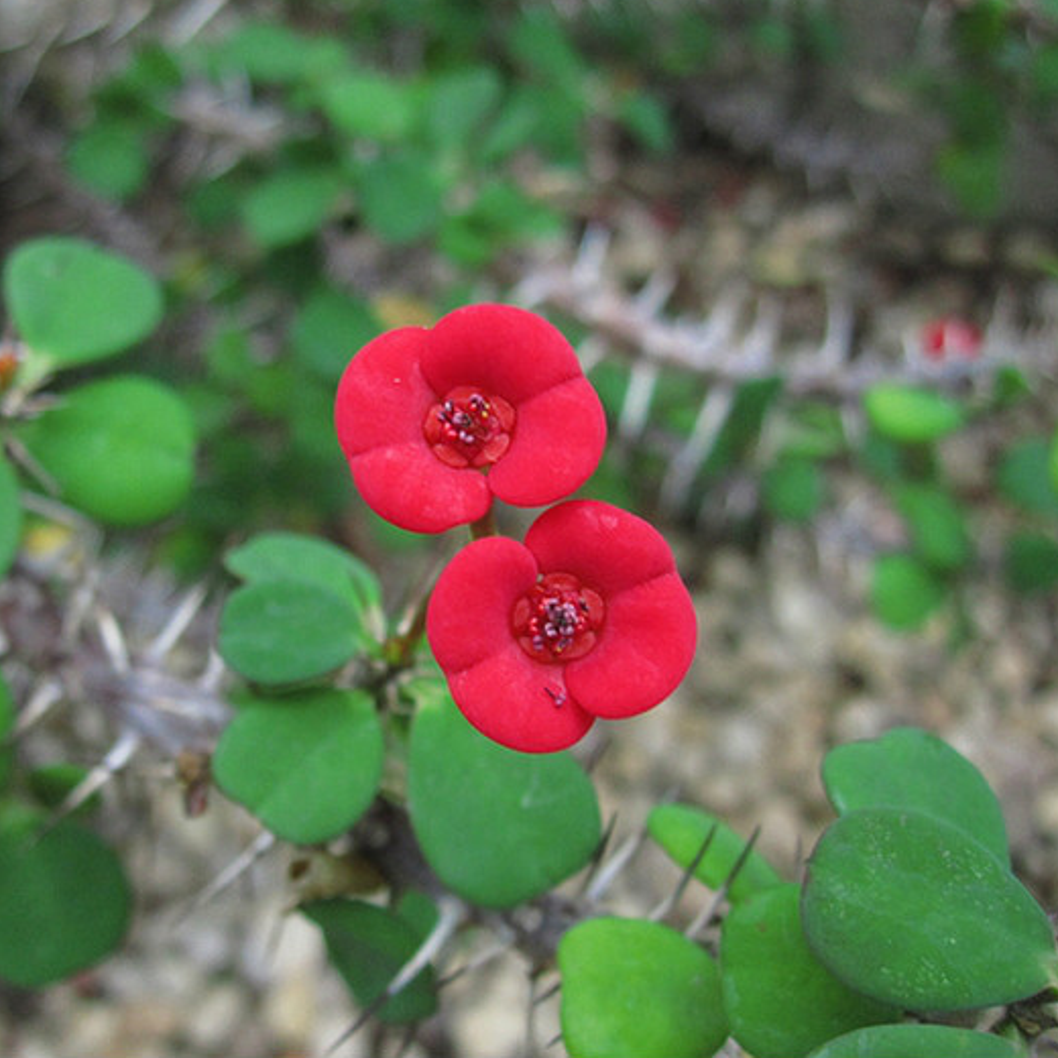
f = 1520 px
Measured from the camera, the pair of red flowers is seventy-seven millimetres away.
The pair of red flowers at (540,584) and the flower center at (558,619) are two millimetres apart.
